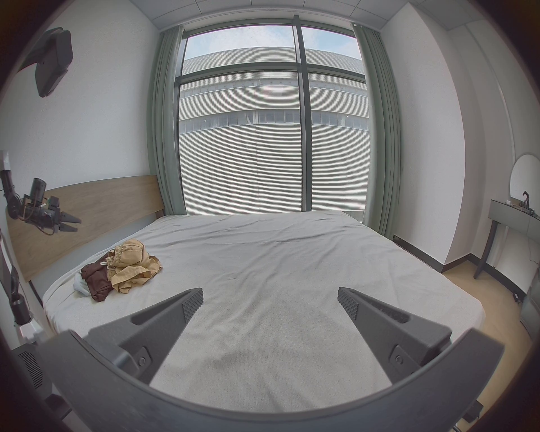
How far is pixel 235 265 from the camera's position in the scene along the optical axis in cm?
62.6

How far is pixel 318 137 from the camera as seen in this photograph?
4.398ft

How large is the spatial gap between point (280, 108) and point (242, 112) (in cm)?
41.1

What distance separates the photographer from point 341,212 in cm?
141.9

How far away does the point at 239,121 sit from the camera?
54.19 inches

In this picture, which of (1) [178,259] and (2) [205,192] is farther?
(2) [205,192]

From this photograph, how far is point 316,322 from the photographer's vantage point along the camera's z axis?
0.330 m

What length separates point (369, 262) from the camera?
57.0cm

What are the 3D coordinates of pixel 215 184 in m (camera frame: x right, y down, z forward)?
(-0.607, -0.356, 1.537)

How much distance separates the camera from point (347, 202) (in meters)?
1.510

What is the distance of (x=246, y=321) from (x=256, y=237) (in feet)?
1.928

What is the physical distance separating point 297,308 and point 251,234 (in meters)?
0.627

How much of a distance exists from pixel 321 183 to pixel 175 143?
1.648m

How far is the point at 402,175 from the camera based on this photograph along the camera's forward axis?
1.265 meters

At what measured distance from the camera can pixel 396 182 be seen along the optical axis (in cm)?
129.0

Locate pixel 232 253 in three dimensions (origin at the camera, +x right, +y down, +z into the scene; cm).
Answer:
(-19.4, 19.1, 72.4)

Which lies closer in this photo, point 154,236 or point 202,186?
point 154,236

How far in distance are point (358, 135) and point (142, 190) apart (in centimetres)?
230.5

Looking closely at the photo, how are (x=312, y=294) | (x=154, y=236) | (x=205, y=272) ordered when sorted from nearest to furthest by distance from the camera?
(x=312, y=294) → (x=205, y=272) → (x=154, y=236)

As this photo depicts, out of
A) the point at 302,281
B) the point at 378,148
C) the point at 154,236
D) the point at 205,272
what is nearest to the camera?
the point at 302,281

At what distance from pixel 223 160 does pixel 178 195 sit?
627 millimetres

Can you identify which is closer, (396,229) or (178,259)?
(178,259)

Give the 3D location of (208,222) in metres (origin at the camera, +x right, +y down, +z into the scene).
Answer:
(-0.545, 0.051, 1.238)
